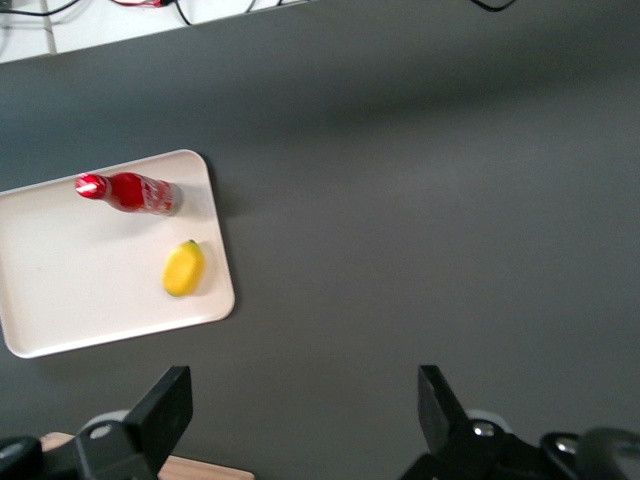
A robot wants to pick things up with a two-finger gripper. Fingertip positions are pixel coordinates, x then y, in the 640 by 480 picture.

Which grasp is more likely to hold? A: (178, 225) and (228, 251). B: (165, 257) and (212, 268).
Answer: B

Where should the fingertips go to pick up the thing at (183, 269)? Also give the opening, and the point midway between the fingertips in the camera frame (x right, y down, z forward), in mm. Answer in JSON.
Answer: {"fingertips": [[164, 260], [210, 276]], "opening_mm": 76, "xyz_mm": [-208, 42, 584]}

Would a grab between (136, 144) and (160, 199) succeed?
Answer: No

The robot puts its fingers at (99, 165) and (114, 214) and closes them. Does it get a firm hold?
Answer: Yes

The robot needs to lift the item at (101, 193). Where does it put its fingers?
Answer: [[97, 159], [123, 215]]

